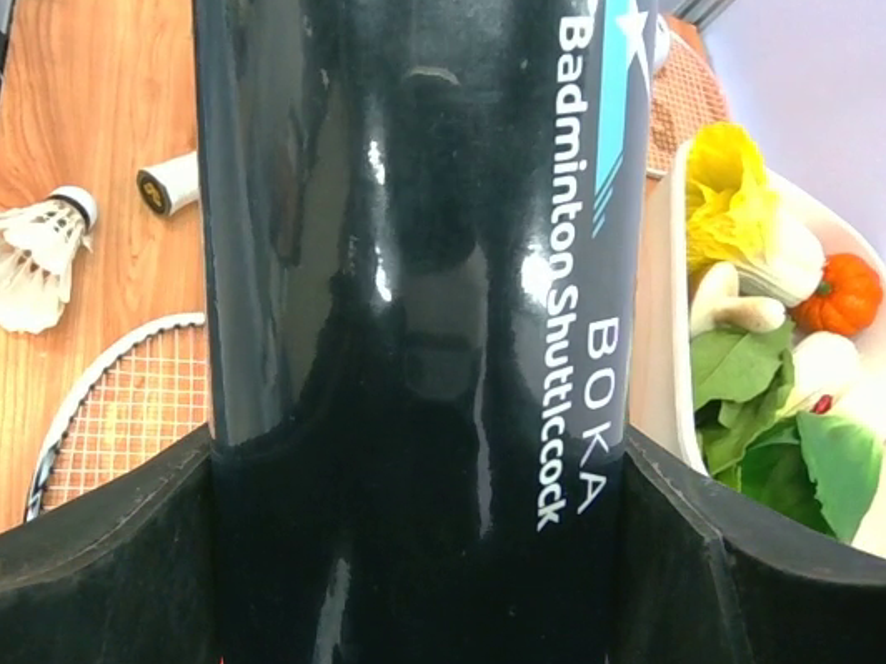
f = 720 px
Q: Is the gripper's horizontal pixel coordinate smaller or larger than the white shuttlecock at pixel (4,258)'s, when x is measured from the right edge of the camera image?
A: smaller
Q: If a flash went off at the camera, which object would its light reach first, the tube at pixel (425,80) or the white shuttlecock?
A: the tube
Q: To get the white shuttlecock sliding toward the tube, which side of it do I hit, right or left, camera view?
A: left
